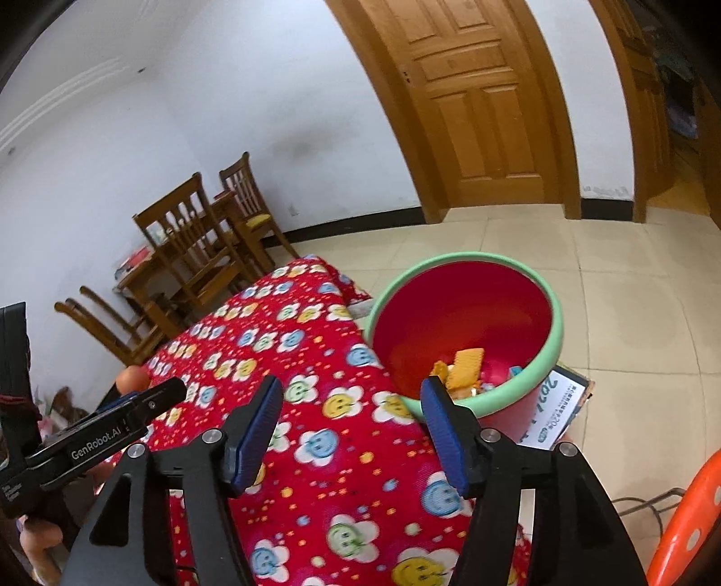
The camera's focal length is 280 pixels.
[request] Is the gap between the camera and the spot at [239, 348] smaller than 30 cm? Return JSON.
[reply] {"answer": false}
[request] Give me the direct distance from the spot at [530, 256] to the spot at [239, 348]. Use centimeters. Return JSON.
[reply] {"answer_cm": 123.3}
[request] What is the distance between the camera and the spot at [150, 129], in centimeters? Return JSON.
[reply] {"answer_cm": 178.4}
